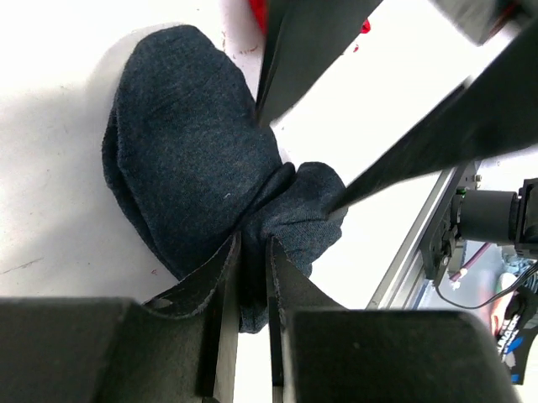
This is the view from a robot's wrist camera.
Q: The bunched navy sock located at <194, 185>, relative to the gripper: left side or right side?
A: To bring the tool in line with the bunched navy sock located at <194, 185>, nudge it left.
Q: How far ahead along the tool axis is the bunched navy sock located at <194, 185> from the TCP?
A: The approach depth from the fingertips to the bunched navy sock located at <194, 185> is about 10 millimetres.
